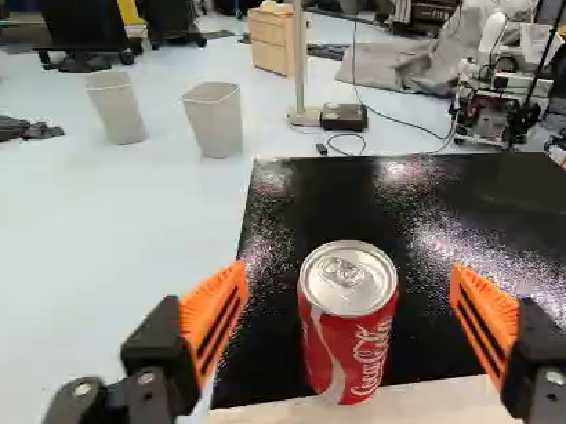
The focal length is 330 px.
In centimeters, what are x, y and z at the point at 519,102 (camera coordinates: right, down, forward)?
(149.1, -69.7, 182.8)

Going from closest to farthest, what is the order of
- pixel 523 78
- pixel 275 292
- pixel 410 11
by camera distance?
pixel 275 292
pixel 523 78
pixel 410 11

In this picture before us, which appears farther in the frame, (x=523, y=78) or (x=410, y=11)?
(x=410, y=11)

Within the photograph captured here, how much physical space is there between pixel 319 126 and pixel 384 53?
2080 millimetres

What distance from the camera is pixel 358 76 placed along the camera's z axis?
3300mm

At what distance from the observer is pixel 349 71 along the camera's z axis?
3509mm

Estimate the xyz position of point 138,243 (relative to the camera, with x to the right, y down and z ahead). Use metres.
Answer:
(-0.616, 0.141, 1.615)

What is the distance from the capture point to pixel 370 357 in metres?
0.192

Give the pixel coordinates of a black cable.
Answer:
[416, 126]

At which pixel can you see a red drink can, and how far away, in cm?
(349, 339), 18.0 cm

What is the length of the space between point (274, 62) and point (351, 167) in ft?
11.189

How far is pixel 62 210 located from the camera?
1858 mm

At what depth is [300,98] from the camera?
2495 millimetres

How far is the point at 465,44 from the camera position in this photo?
2.533m

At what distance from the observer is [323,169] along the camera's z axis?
1.592ft

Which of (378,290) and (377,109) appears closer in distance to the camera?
(378,290)

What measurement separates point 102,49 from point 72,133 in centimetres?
170.4

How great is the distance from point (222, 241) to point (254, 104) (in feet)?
5.604

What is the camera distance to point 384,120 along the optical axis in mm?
2566
